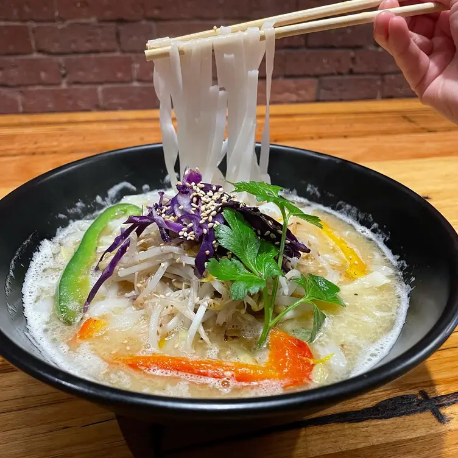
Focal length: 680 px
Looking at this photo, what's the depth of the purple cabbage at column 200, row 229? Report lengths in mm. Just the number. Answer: 292
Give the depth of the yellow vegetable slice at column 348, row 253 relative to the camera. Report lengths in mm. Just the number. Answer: 337
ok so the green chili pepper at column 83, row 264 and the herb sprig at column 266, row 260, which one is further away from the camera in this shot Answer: green chili pepper
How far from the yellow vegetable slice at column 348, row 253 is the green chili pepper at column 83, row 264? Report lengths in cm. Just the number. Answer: 12.9
